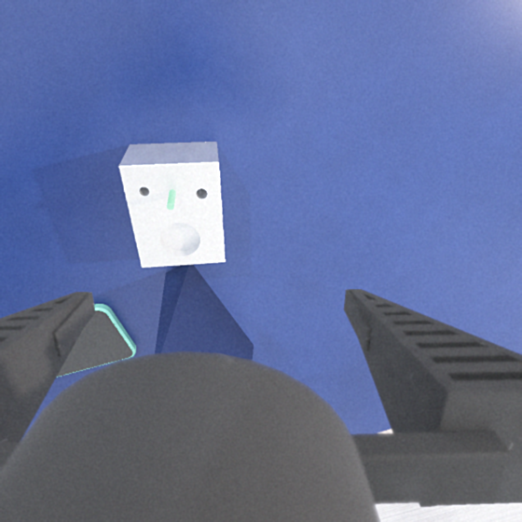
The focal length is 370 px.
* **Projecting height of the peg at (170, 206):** 1.9 centimeters
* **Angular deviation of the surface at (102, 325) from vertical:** 90°
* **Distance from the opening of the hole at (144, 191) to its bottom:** 1.0 centimeters
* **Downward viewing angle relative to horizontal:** 54°
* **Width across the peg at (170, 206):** 0.5 centimeters
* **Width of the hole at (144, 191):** 0.6 centimeters
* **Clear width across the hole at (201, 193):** 0.8 centimeters
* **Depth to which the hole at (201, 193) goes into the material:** 1.4 centimeters
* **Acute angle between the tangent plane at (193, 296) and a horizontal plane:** 78°
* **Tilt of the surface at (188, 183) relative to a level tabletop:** 0°
